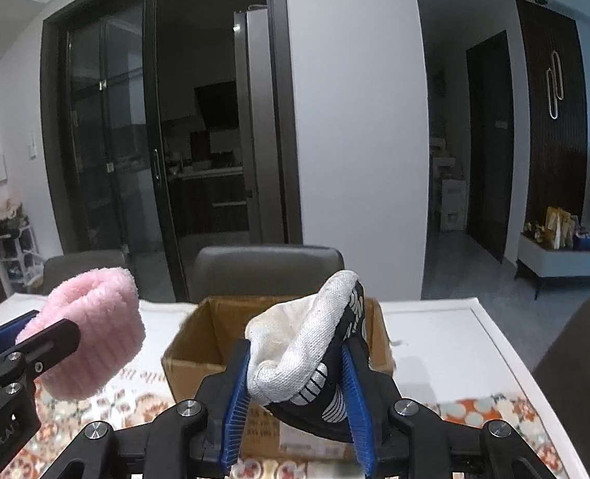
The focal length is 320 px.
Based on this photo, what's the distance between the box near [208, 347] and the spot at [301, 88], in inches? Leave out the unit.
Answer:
46.9
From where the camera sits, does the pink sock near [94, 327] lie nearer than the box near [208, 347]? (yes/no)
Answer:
yes
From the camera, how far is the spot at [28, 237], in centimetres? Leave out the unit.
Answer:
160.2
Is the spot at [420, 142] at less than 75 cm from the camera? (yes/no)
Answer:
no
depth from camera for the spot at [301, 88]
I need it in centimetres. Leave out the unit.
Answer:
127.8
